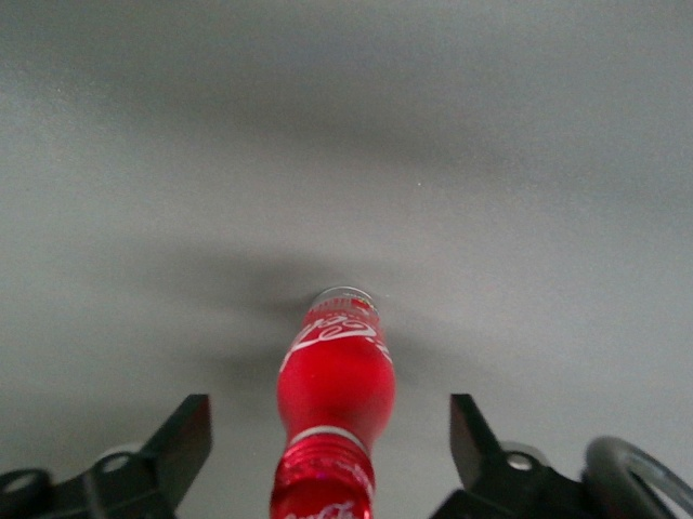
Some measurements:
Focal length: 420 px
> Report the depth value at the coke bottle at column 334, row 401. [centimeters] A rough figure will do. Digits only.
13
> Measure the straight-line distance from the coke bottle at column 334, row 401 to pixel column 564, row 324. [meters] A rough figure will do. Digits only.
0.21
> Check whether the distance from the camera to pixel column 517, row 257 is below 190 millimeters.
nope
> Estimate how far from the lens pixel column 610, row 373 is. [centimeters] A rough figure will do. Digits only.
29
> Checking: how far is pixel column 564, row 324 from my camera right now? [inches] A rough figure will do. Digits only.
11
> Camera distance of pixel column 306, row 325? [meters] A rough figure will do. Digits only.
0.20
